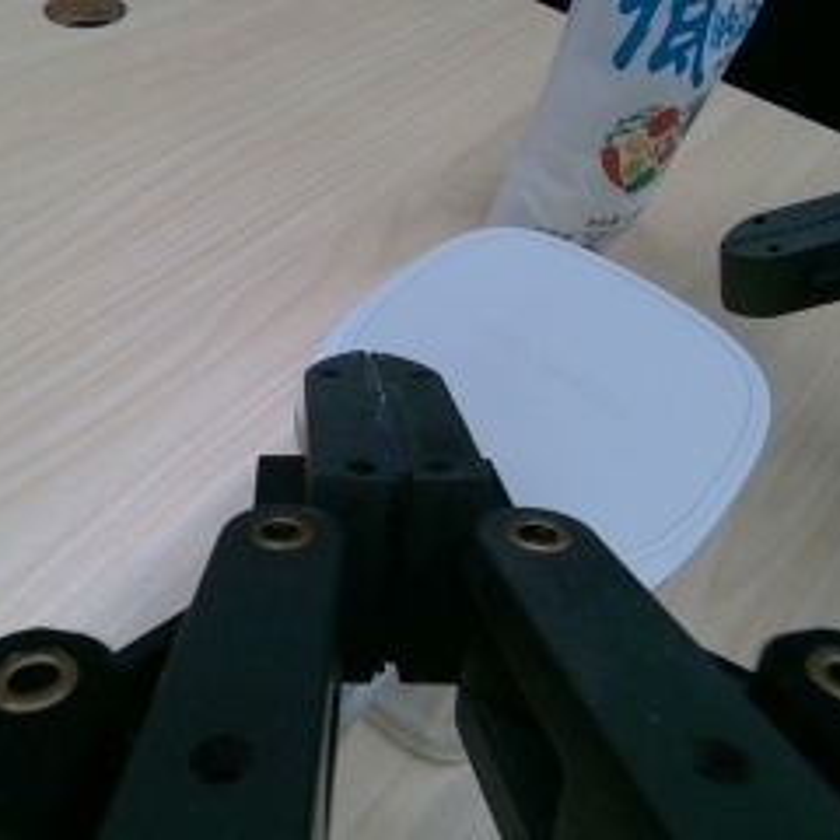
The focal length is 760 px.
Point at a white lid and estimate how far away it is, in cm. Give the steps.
Position in the image: (610, 393)
Endpoints: (412, 267), (730, 496)
Apparent size = √((730 - 412)² + (496 - 267)²) = 392 px
Physical size ≈ 6.8 cm
Depth = focal length × physical size / apparent size = 760 × 6.8 / 392 = 13.2 cm
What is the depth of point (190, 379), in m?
0.284
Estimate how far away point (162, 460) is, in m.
0.261
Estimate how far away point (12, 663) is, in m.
0.061
